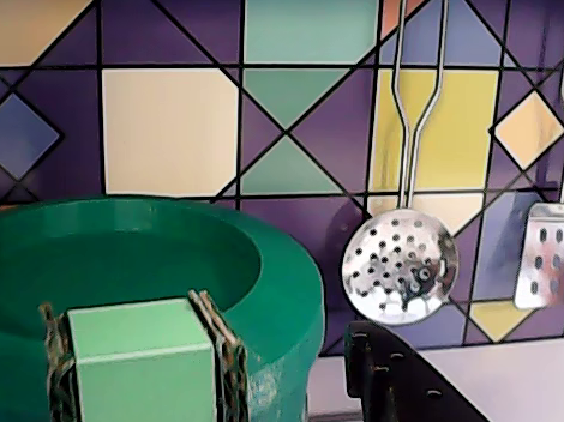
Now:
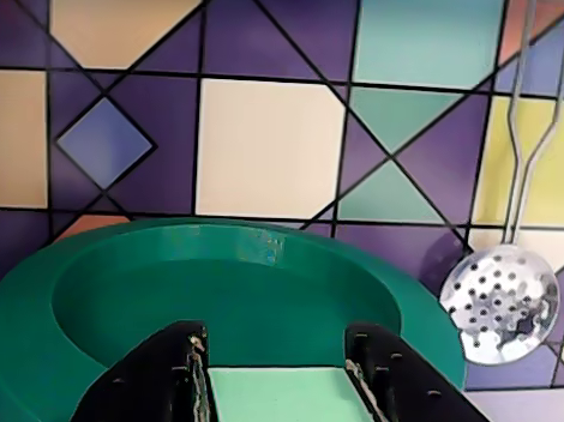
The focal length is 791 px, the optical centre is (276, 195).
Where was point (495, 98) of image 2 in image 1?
[380, 71]
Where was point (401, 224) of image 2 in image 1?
[302, 196]
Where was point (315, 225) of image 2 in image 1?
[220, 202]
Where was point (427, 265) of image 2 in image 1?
[332, 234]
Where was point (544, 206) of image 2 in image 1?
[436, 171]
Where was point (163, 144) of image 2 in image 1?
[70, 133]
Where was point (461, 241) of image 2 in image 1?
[360, 209]
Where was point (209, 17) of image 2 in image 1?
[104, 11]
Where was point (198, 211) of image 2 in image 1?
[108, 193]
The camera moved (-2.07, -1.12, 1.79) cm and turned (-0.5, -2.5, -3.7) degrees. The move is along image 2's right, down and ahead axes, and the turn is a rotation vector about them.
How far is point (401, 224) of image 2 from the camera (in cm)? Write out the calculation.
Match in image 1: (302, 196)
Lens distortion: small
With the camera's turn undone = (302, 196) rotated by (0.5, 2.5, 3.7) degrees = (337, 192)
Shift in x = 337 − 401 = -64 px
Pixels from centre = 337 − 276 = 61 px
Depth = (focal length × move right − pixels from centre × move ahead) / shift = (791 × (-2.07) − 61 × 1.79) / (-64) = (-1637.37 − 109.19) / (-64) = -1746.56 / (-64) = 27.3 cm
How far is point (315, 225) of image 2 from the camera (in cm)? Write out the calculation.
Match in image 1: (220, 202)
Lens distortion: small
With the camera's turn undone = (220, 202) rotated by (0.5, 2.5, 3.7) degrees = (254, 193)
Shift in x = 254 − 315 = -61 px
Pixels from centre = 254 − 276 = -22 px
Depth = (focal length × move right − pixels from centre × move ahead) / shift = (791 × (-2.07) − (-22) × 1.79) / (-61) = (-1637.37 − (-39.38)) / (-61) = -1597.99 / (-61) = 26.2 cm
